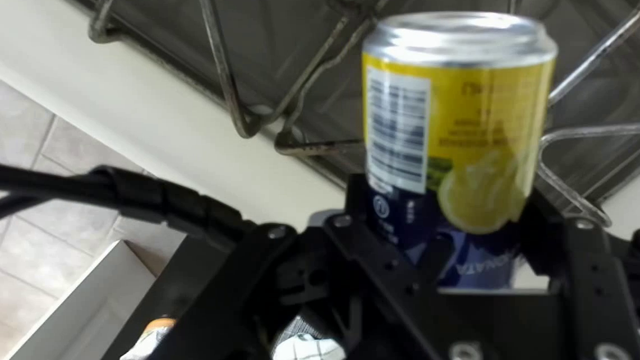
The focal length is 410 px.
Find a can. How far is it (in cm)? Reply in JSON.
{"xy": [457, 66], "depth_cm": 10.3}
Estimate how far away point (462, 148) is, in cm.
11.2
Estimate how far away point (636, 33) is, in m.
0.260
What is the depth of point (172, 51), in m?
0.274
